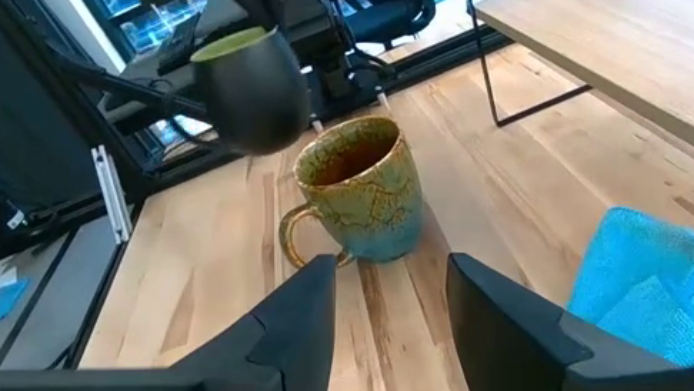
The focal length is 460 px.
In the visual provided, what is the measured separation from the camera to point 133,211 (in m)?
0.737

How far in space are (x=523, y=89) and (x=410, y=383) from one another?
41.7cm

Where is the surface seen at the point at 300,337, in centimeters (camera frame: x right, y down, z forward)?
(-0.6, 2.0, 6.6)

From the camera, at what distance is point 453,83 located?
674mm

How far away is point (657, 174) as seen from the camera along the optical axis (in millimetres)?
398

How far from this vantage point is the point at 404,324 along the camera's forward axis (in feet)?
1.232

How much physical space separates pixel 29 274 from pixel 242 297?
109.81 inches

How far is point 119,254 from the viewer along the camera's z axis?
0.646 meters

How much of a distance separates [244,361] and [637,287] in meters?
0.320

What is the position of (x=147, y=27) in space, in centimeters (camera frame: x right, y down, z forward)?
(-147.2, -124.1, 343.3)

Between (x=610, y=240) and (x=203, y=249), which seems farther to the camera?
(x=203, y=249)

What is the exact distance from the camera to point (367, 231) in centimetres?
39.3

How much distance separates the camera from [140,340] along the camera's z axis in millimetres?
485

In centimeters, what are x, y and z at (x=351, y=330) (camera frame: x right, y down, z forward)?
(0.5, 11.3, 39.0)

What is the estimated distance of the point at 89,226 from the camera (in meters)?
0.759

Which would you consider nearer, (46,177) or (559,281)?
(559,281)

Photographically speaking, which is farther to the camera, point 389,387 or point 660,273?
point 389,387

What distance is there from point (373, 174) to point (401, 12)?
97.14 inches

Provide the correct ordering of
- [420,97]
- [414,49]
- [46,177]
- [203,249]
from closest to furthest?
[203,249]
[420,97]
[414,49]
[46,177]

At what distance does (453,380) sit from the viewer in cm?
32.5

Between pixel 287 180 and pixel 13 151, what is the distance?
276.4cm

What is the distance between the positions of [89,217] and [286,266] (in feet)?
1.525

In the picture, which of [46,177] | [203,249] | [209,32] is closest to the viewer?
[203,249]
